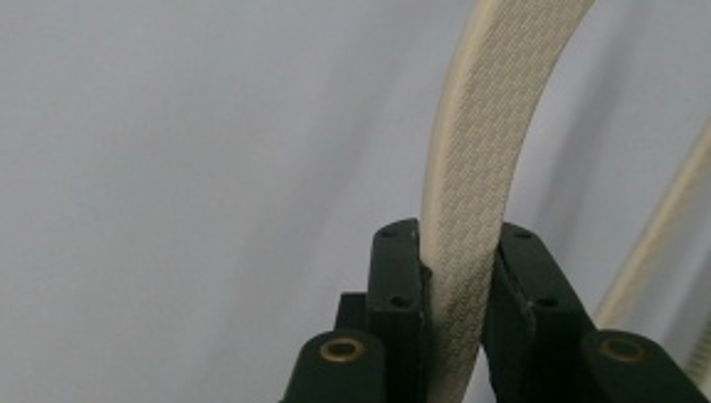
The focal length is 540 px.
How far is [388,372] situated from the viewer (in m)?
0.077

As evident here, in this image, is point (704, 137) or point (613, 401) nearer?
point (613, 401)

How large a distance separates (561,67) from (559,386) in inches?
5.39

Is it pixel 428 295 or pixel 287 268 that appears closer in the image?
pixel 428 295

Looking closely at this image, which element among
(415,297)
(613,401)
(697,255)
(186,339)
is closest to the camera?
(613,401)

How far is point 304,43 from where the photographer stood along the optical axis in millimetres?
207

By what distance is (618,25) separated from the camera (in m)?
0.184

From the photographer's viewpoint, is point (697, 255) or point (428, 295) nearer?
point (428, 295)

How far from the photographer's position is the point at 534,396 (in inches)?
2.95

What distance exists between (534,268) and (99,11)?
21.6 cm

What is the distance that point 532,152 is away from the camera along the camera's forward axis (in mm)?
174

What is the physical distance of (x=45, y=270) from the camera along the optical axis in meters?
0.193

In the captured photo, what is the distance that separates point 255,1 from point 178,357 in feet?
0.448

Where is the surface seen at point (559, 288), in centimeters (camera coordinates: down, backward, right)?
(1.3, -7.9, 3.1)

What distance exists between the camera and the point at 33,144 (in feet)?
0.701

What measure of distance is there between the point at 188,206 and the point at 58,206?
0.050 m

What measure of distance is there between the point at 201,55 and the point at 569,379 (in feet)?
0.605

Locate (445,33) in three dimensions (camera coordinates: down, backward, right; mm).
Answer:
(-61, -196, 33)

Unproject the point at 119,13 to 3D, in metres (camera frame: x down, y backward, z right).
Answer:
(-0.075, -0.229, -0.094)

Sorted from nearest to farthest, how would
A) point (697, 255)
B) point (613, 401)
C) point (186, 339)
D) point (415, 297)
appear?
point (613, 401) → point (415, 297) → point (697, 255) → point (186, 339)

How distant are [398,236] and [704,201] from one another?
113 millimetres

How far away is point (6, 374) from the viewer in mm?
182

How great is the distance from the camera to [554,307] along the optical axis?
0.074 metres
